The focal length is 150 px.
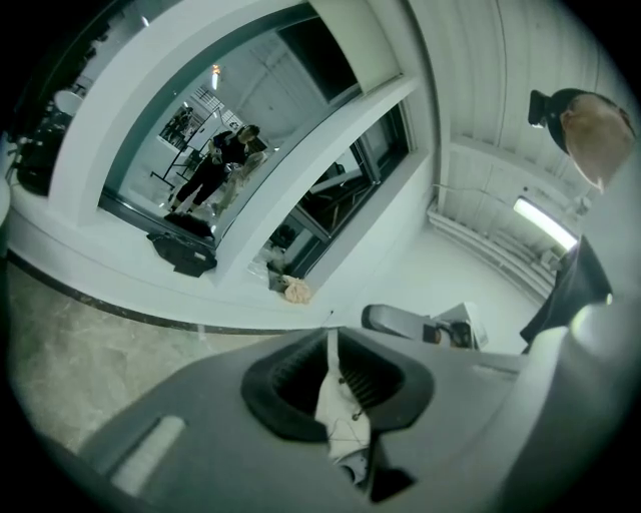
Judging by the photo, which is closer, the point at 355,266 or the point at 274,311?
the point at 274,311

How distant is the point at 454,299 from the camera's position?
1.84 meters

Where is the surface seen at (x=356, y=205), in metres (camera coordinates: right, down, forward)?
(0.300, -0.487, 1.420)

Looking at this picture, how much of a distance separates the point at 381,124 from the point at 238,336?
2.32 m

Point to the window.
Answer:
[231, 129]

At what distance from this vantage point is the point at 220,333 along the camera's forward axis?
2.769 ft

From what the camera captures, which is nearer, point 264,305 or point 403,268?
point 264,305

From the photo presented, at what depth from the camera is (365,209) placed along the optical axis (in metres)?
1.40

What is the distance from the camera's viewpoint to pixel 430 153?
1.28 m

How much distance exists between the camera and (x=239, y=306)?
33.92 inches

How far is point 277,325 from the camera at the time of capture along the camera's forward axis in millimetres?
1243

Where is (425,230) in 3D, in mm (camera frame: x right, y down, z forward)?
(1781, -441, 2397)

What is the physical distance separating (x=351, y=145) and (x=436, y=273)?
2215mm

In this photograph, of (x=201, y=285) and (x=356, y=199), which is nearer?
(x=201, y=285)

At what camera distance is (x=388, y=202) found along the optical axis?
1307mm

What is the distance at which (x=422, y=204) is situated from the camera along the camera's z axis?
1.86 meters

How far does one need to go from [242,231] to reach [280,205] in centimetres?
26.7

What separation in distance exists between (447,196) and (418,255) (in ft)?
3.43
